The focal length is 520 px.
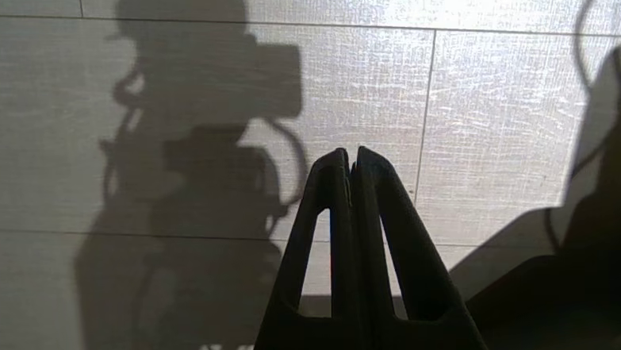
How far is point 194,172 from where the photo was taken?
462 mm

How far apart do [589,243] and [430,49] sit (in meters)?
0.241

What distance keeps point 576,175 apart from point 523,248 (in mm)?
82

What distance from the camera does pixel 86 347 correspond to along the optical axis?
0.535 meters

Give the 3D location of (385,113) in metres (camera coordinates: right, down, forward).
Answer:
(0.064, -0.053, 0.441)

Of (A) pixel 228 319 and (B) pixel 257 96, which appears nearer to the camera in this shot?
(B) pixel 257 96

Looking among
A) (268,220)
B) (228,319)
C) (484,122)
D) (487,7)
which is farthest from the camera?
(228,319)

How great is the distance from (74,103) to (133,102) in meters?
0.051

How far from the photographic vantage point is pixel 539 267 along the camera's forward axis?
492 mm

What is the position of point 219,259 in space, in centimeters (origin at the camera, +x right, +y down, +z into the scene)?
(-8.7, 8.0, 49.3)

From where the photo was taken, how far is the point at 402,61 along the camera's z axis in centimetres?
42.5

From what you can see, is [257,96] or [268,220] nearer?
[257,96]

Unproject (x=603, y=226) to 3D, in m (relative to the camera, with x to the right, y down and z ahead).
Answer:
(0.271, 0.048, 0.476)

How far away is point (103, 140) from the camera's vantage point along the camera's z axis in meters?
0.452

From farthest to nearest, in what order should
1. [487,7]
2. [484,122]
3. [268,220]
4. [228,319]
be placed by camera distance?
[228,319]
[268,220]
[484,122]
[487,7]

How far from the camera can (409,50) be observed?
0.422 meters

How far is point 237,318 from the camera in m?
0.517

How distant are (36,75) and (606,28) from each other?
467mm

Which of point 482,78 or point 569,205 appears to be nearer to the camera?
point 482,78

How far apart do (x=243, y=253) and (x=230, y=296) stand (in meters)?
0.051

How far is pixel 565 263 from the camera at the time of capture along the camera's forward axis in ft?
1.609

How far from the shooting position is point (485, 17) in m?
0.412

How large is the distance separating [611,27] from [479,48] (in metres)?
0.104
